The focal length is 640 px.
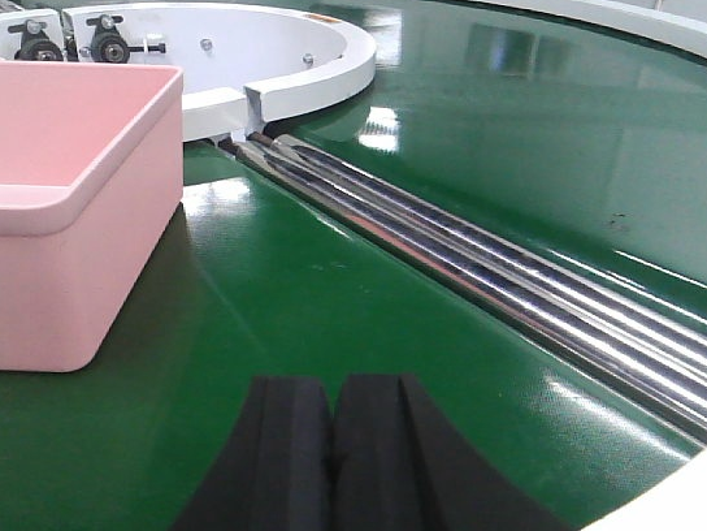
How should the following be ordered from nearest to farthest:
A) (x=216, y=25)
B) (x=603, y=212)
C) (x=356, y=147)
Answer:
(x=603, y=212)
(x=356, y=147)
(x=216, y=25)

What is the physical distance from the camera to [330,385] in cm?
32.4

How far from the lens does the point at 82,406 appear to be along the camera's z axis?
30.0 centimetres

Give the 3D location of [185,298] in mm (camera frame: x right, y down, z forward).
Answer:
(-100, 20, 380)

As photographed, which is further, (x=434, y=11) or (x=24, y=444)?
(x=434, y=11)

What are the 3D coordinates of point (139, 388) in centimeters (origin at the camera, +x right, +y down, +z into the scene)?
(-10.4, 6.0, 31.3)

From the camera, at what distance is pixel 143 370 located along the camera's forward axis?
324 millimetres

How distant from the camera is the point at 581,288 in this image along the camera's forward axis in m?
0.410

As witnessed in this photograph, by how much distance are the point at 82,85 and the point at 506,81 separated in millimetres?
562

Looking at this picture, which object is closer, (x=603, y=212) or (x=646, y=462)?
(x=646, y=462)

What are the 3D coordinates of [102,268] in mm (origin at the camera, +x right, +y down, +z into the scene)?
(-126, 2, 320)

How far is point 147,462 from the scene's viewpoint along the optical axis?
0.275 metres

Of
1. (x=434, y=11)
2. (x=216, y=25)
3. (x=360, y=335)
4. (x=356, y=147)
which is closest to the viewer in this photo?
(x=360, y=335)

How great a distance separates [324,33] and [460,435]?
967 millimetres

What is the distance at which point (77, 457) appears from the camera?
276 mm

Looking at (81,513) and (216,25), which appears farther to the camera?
(216,25)

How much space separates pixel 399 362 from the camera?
0.340 meters

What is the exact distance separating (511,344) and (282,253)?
16.3 centimetres

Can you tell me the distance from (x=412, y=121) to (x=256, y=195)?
250mm

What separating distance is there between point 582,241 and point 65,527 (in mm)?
369

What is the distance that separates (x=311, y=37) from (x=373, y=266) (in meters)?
0.690

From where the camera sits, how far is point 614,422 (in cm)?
31.0

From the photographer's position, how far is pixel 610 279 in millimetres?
420
